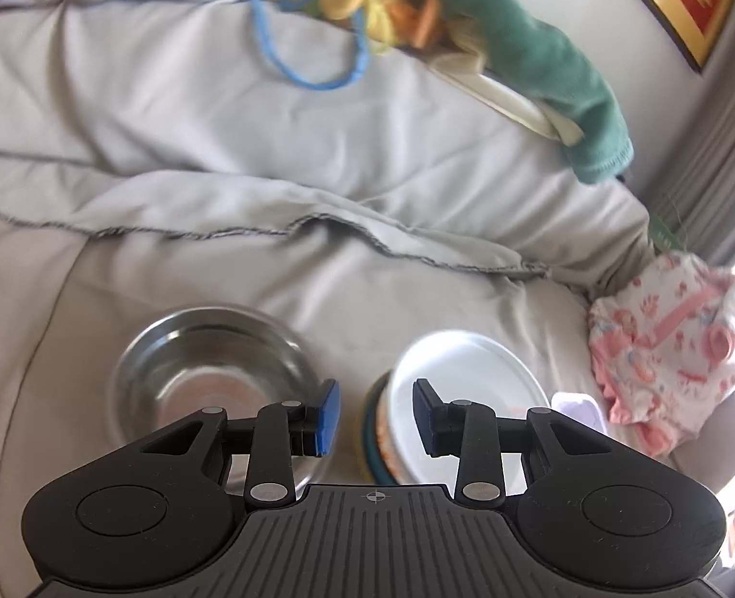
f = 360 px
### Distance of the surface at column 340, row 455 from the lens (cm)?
29.7cm

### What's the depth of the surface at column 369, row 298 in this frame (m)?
0.451m

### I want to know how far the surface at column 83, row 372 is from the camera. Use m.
0.253m

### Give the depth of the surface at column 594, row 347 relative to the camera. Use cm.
59.1cm

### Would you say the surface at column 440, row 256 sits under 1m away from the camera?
yes

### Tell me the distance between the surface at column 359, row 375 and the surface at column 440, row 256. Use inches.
11.4in

